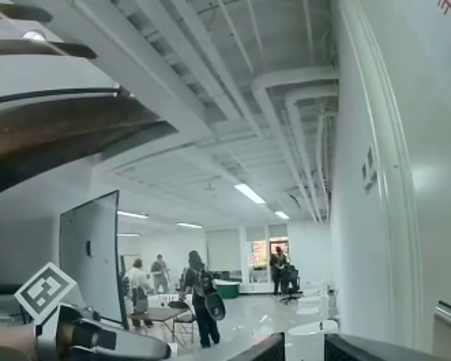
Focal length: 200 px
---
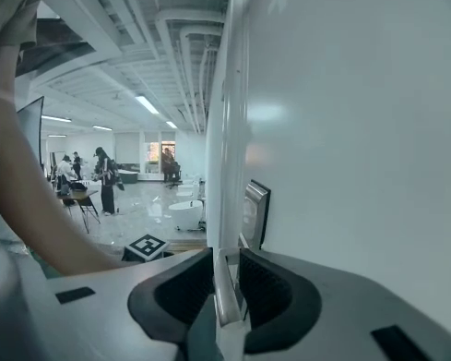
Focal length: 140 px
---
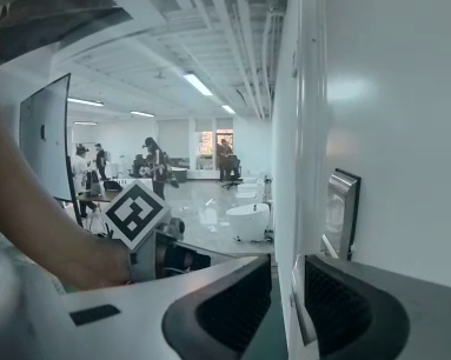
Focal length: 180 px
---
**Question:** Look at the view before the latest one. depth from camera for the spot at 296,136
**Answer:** The depth is 0.12 m.

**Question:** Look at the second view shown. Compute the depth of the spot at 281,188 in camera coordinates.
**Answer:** That's 0.15 m.

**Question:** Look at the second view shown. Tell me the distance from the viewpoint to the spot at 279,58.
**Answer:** Roughly 0.13 m.

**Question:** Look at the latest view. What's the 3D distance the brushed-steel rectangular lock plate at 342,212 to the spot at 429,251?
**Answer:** I'd say 0.12 m.

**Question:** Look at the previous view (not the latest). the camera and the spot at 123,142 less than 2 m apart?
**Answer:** no

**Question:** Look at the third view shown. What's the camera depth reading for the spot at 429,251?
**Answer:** The depth is 0.06 m.

